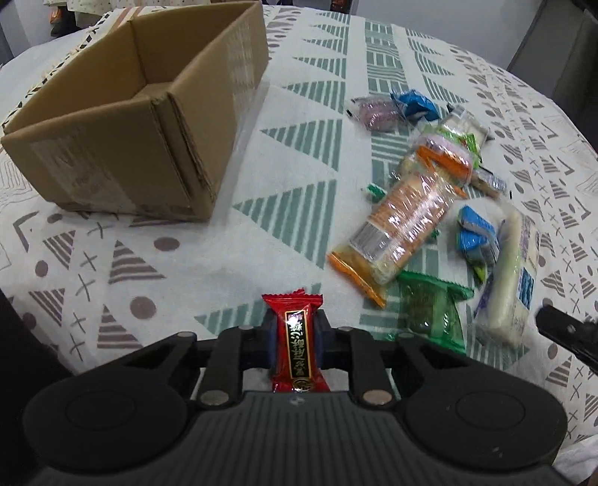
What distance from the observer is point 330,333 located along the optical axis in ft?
0.347

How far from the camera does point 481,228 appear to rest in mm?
169

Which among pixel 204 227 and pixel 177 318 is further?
pixel 204 227

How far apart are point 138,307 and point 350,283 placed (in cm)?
13.5

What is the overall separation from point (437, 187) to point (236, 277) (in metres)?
0.144

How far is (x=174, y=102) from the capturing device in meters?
0.096

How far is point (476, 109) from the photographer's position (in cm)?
29.4

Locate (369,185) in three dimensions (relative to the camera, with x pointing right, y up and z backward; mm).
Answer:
(55, 47, -200)

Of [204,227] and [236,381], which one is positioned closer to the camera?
[236,381]

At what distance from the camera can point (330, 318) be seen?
0.164 m

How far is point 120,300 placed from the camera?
151 millimetres

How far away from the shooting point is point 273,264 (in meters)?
0.175

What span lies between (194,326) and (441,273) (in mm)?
171

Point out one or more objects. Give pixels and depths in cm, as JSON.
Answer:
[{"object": "open cardboard box", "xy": [123, 123], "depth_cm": 9.7}, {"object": "table", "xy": [209, 269], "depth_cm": 16.8}, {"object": "green sachet", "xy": [430, 314], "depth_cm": 14.2}, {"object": "small red candy bar", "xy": [297, 344], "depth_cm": 12.7}, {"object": "orange cracker pack", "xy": [404, 228], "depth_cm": 16.3}, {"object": "purple sweet", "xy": [376, 110], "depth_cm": 23.5}]

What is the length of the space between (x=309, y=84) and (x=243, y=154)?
135 millimetres

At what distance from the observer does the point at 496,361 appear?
15.3cm

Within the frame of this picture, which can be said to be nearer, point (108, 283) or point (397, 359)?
point (397, 359)

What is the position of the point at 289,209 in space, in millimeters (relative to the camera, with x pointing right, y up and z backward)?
(-4, 27, -194)
